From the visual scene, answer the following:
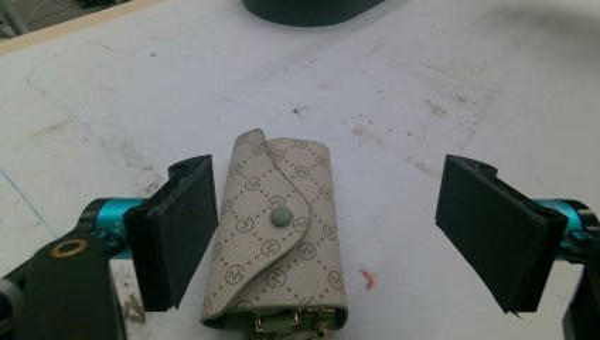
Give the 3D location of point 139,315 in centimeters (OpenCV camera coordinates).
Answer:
(-7.6, 6.8, 14.4)

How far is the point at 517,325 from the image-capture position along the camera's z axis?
0.489ft

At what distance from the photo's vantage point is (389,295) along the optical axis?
0.510ft

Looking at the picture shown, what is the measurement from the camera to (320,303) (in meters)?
0.13

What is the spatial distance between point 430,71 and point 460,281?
0.673ft

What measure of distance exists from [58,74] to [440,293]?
0.33 meters

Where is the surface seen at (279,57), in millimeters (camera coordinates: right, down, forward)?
(-20, -108, 295)

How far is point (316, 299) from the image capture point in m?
0.13

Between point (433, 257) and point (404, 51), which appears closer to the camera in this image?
point (433, 257)

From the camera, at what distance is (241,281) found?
0.13m

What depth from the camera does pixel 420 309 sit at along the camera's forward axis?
151 millimetres

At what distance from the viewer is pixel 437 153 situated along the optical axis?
22.2cm

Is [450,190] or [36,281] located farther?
[450,190]

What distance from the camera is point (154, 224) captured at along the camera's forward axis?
0.07 meters

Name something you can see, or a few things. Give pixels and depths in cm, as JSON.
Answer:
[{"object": "key pouch", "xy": [278, 237], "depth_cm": 13.8}]

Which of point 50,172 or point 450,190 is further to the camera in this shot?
point 50,172

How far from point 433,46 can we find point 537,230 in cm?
31.1

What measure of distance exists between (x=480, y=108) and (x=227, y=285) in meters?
0.25
